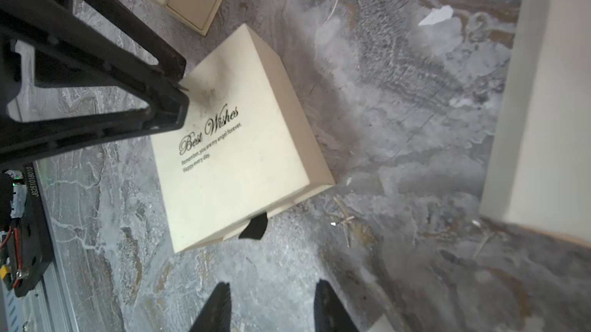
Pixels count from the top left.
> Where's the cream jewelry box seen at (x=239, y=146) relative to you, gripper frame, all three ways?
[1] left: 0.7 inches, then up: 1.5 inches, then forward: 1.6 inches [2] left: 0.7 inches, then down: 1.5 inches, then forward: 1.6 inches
[1]
